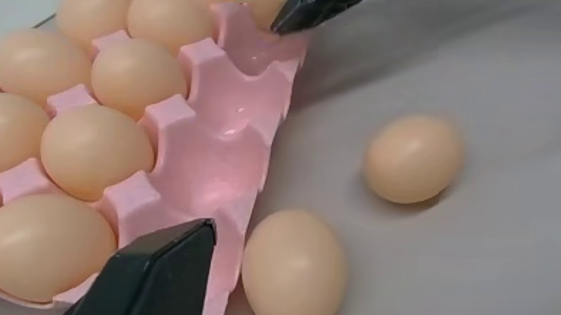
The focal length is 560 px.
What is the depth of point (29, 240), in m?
0.181
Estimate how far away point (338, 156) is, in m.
0.268
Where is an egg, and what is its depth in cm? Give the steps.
Pixel: (295, 264)
Edge pixels: (242, 272), (346, 272)
Size in pixels = 346 - 242 = 104 px
Actual size ≈ 3.6 cm
Depth = focal length · actual size / size in pixels = 560 · 3.6 / 104 = 19.4 cm
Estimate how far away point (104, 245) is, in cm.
19.8
